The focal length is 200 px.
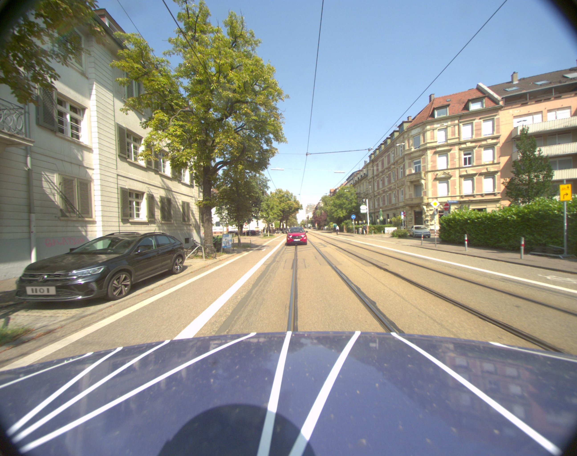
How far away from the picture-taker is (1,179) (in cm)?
646

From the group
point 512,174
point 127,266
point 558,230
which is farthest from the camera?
point 512,174

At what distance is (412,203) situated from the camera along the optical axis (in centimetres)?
2894

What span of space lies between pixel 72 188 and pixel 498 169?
39.3 meters

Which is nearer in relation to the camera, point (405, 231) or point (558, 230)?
point (558, 230)

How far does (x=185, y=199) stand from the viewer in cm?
1672

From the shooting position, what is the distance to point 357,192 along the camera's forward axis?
56.7m

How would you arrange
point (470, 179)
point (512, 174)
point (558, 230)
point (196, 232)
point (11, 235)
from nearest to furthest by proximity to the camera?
1. point (11, 235)
2. point (558, 230)
3. point (196, 232)
4. point (512, 174)
5. point (470, 179)

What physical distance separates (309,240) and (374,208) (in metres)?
24.4

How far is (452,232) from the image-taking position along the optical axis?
45.9ft

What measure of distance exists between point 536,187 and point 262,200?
1494 inches

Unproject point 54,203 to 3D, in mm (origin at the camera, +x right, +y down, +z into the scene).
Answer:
(-9123, -1034, 7865)

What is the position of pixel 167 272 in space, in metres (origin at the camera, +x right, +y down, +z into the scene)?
(-4.03, 1.39, 6.71)

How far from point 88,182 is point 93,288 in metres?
7.86

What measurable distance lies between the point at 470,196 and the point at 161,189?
34529 millimetres

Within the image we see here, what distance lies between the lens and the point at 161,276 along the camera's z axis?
633cm

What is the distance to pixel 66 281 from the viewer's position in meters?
3.98

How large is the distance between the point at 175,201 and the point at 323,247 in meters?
12.2

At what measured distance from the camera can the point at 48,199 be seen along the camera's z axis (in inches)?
302

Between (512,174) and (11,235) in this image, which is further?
(512,174)

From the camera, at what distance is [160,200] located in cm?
1356

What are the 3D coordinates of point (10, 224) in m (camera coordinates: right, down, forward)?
(-9.16, -0.18, 6.65)

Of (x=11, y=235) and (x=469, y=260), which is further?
(x=469, y=260)
